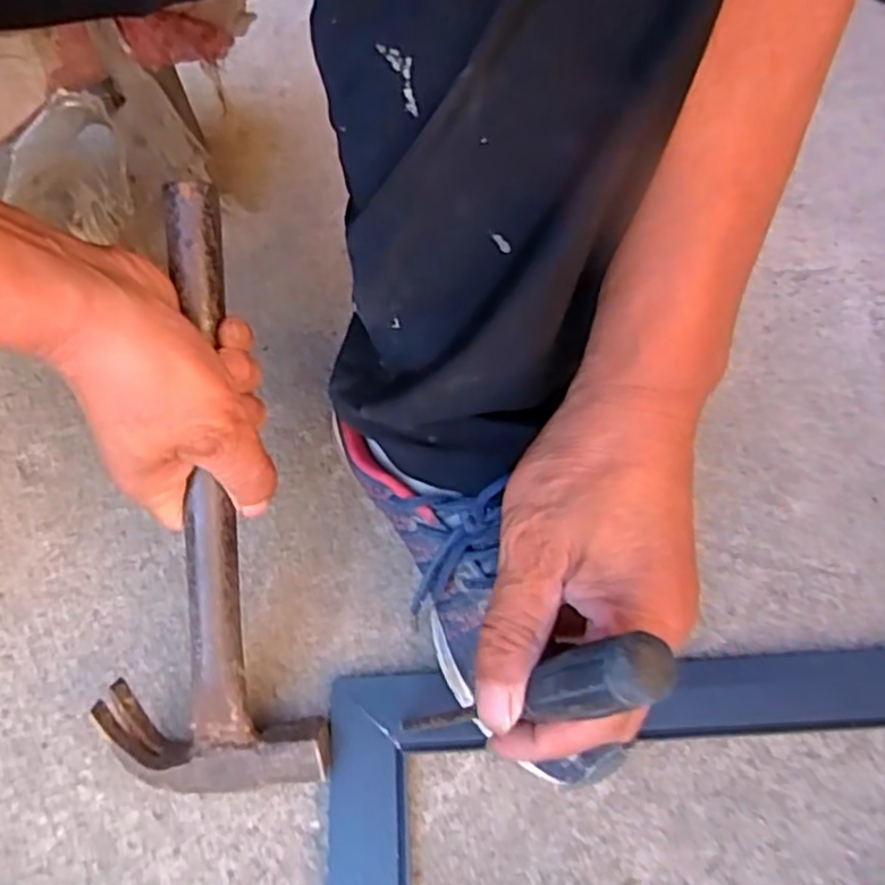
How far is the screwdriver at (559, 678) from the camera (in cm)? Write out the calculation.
Edge pixels: (401, 725), (675, 661)
Real size across the view ~ 11.8 cm
Apparent size = sqrt((675 - 401)**2 + (725 - 661)**2) = 281 px
Focal length ~ 720 px
Distance from the camera = focal length * real size / apparent size = 720 * 11.8 / 281 = 30.2 cm
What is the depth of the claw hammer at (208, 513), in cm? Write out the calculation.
Edge pixels: (168, 184), (292, 783)
Real size across the view ~ 30.7 cm
Apparent size = sqrt((292 - 168)**2 + (783 - 184)**2) = 612 px
Distance from the camera = focal length * real size / apparent size = 720 * 30.7 / 612 = 36.1 cm
